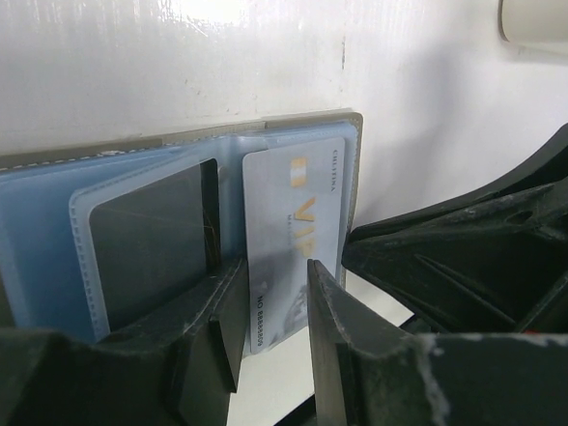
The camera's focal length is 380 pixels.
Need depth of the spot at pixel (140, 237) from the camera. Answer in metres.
0.110
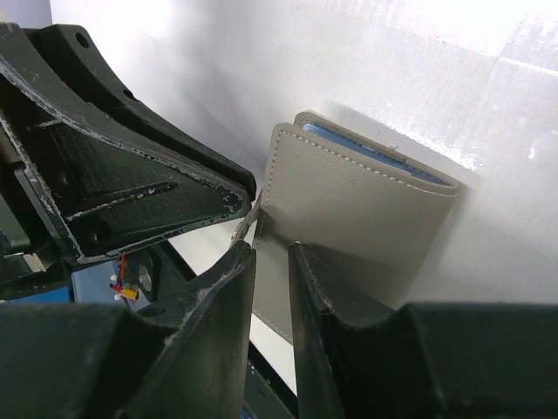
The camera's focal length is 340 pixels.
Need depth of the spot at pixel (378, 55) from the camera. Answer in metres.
0.126
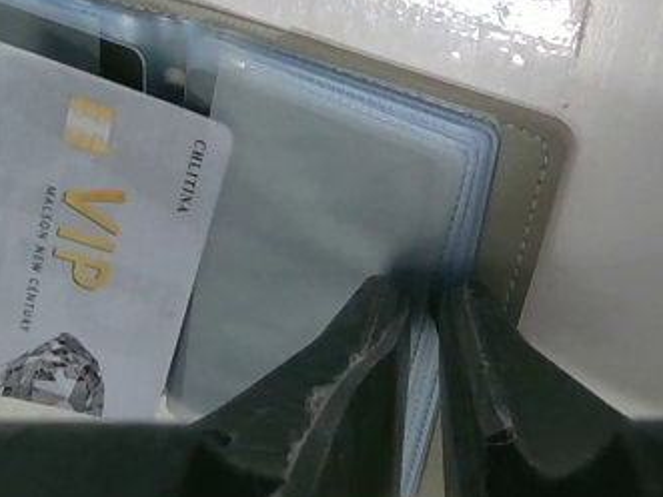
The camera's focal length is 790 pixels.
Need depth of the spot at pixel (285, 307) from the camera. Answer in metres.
0.166
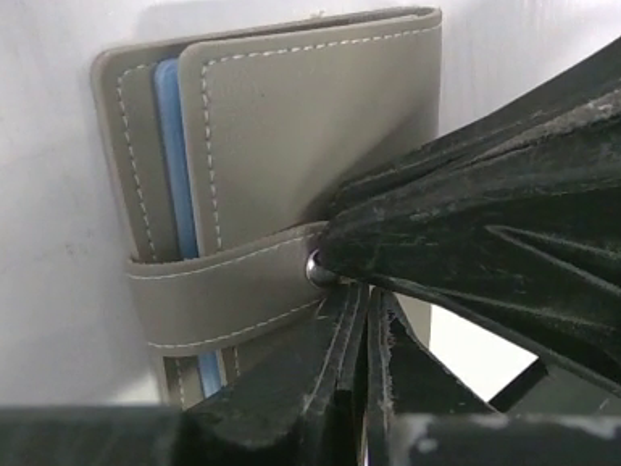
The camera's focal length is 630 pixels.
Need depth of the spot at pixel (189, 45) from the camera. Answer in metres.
0.123
